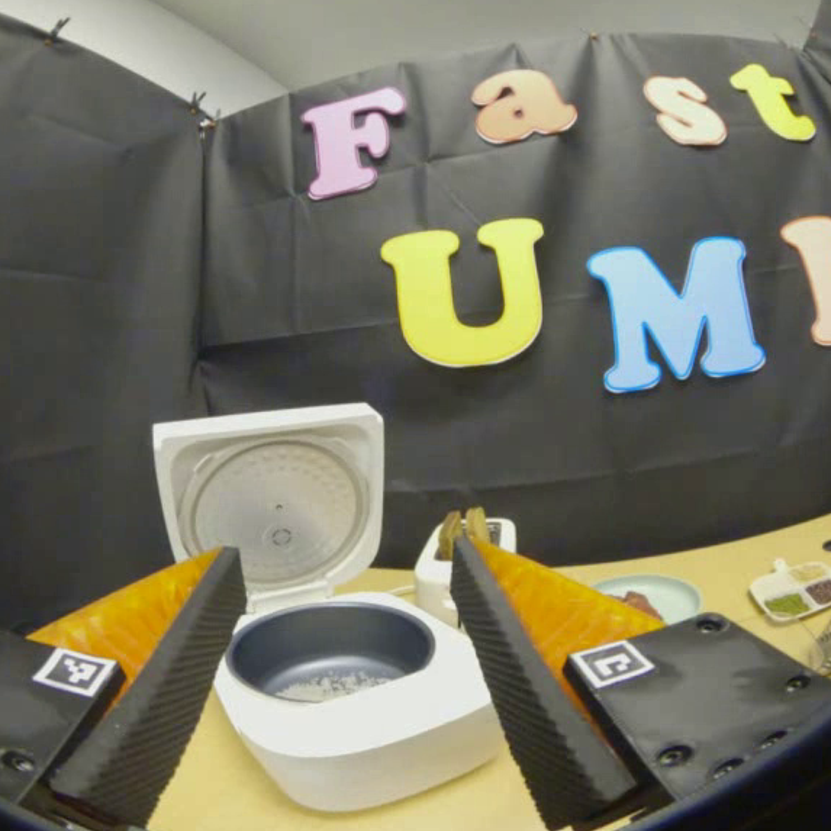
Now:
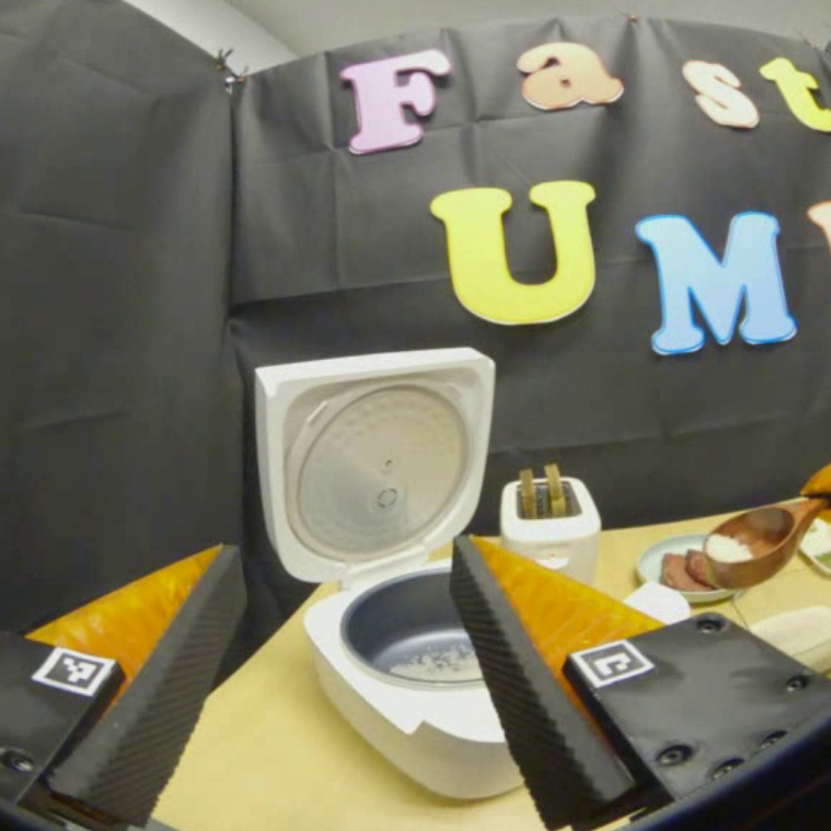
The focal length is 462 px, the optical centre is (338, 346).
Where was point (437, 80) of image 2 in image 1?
[392, 119]
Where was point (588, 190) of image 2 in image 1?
[536, 227]
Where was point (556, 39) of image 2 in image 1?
[512, 67]
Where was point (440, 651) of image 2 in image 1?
[339, 676]
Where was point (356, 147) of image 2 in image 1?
[314, 192]
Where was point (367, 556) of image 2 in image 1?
[267, 586]
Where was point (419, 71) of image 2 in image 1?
[375, 111]
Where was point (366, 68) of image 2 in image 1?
[325, 110]
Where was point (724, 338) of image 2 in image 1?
[683, 373]
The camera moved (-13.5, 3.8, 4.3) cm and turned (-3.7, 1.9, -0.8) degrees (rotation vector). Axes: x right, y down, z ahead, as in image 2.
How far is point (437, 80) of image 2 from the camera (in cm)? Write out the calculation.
In image 1: (392, 119)
Lens distortion: too large to triangulate
Depth by eye ≈ 99.1 cm
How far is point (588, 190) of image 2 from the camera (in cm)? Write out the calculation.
In image 1: (536, 227)
Lens distortion: too large to triangulate
Depth by eye ≈ 81.6 cm
